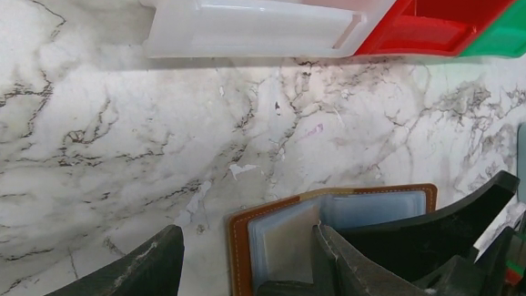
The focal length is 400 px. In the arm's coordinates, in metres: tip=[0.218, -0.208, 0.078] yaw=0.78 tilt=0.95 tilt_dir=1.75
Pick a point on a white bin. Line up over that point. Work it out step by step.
White bin: at (240, 8)
Spot straight below the gripper: (170, 207)
Gap right in the image ≈ 0.011 m
Gap up in the image ≈ 0.088 m
Image right, in the arm's axes = (cos(yaw), sin(yaw)) = (cos(0.78), sin(0.78)) = (0.711, 0.703)
Image up, in the arm's axes = (-sin(yaw), cos(yaw)) = (-0.703, 0.711)
Move = gap right × image right + gap up × image up = 0.011 × (0.711, 0.703) + 0.088 × (-0.703, 0.711) = (-0.054, 0.070) m
New position = tip + move = (0.218, -0.208) + (-0.054, 0.070) = (0.164, -0.138) m
Distance to move = √((-0.054)² + 0.070²) = 0.088 m
Lined up already (within 0.02 m)? 0.088 ≥ 0.02, so no
